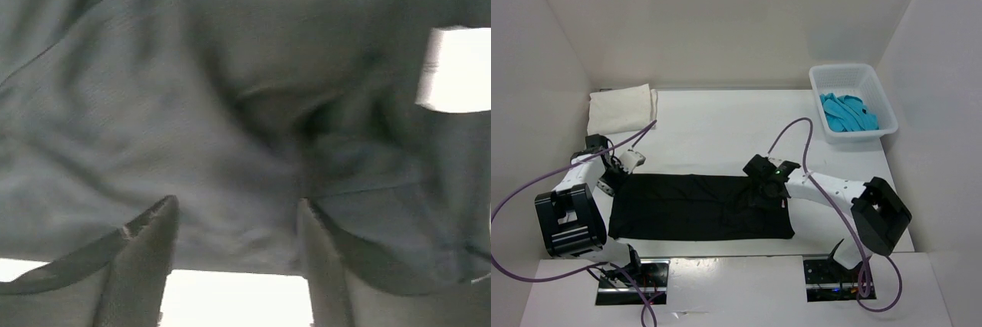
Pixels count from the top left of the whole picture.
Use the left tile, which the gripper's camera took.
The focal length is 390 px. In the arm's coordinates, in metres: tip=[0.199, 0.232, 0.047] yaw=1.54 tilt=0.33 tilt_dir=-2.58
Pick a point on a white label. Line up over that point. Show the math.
White label: pixel (468, 69)
Where the gripper would land: (254, 158)
Error right in the picture ≈ 0.079 m
Error up in the picture ≈ 0.047 m
Picture right, in the arm's axes = (cos(yaw), sin(yaw)) = (cos(1.54), sin(1.54)) = (0.031, 1.000)
Picture up, in the arm's axes = (-sin(yaw), cos(yaw)) = (-1.000, 0.031)
Move = error right · picture right + error up · picture up = 0.079 · (0.031, 1.000) + 0.047 · (-1.000, 0.031) = (-0.045, 0.080) m
New position = tip + move = (0.199, 0.232) + (-0.045, 0.080) = (0.154, 0.312) m
Length of the move = √((-0.045)² + 0.080²) = 0.092 m
Lined up to begin with (within 0.02 m)? 0.092 ≥ 0.02, so no
